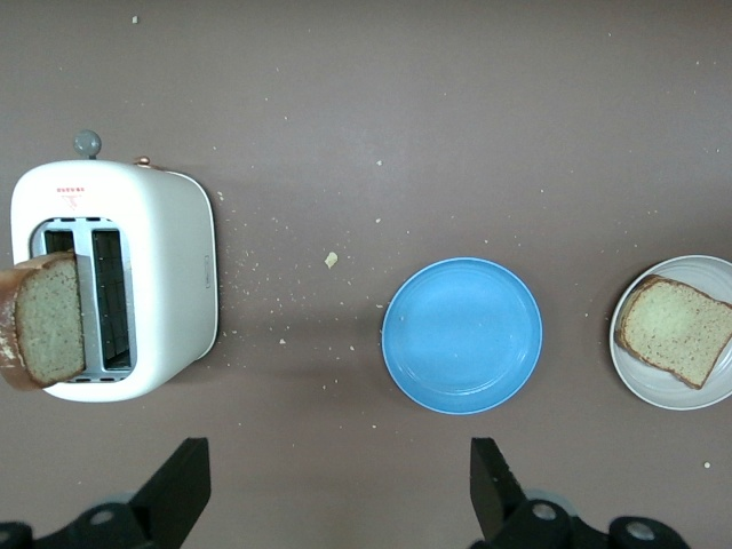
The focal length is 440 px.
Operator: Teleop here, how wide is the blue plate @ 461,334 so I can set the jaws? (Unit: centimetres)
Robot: Close to 19.7 cm.
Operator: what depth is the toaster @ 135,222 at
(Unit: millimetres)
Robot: It's 386 mm away.
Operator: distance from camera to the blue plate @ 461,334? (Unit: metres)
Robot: I'd say 0.563 m.
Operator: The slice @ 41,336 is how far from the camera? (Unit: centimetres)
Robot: Its depth is about 34.8 cm.
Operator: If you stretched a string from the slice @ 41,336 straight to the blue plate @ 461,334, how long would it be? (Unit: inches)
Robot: Straight line: 17.1 in.
